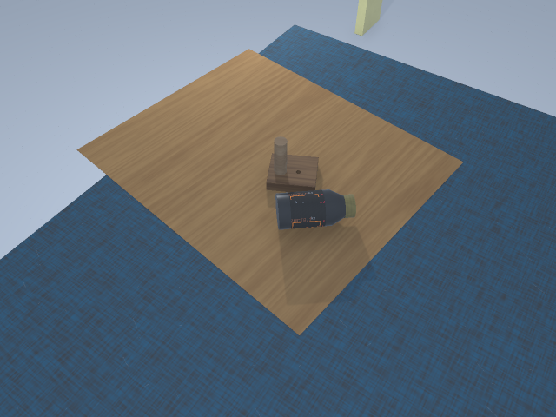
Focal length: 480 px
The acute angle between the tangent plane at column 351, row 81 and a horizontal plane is 0 degrees.
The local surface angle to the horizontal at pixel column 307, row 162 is 0 degrees.
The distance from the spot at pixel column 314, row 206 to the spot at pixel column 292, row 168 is 9.9 cm.
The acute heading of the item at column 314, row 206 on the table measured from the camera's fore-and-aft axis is 84 degrees.
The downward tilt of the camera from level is 50 degrees.
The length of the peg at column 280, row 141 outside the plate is 5.5 cm.
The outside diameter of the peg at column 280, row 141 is 1.7 cm.
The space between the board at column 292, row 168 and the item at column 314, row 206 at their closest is 2.2 cm.
